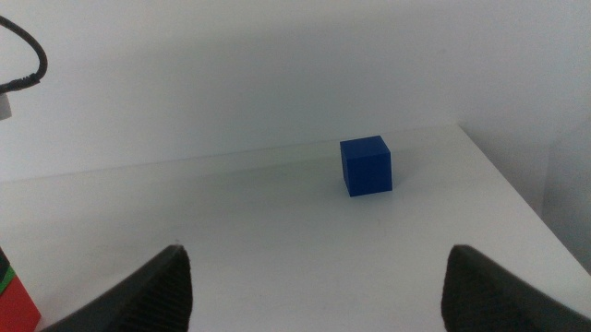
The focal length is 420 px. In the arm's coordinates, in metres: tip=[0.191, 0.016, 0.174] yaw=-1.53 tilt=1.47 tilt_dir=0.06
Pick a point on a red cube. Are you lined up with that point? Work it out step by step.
Red cube: pixel (14, 300)
Going straight down, the gripper lands: below the image
Gap right in the image ≈ -0.255 m
Gap up in the image ≈ 0.164 m
Image right, in the arm's axes = (cos(yaw), sin(yaw)) = (cos(-1.53), sin(-1.53)) = (0.041, -0.999)
Image up, in the arm's axes = (-sin(yaw), cos(yaw)) = (0.999, 0.041)
Move = gap right × image right + gap up × image up = -0.255 × (0.041, -0.999) + 0.164 × (0.999, 0.041) = (0.153, 0.261) m
Target = tip + move = (0.191, 0.016) + (0.153, 0.261) = (0.344, 0.277) m
Distance to move = √(0.153² + 0.261²) = 0.303 m
Lined up (within 0.02 m)? 0.303 ≥ 0.02, so no
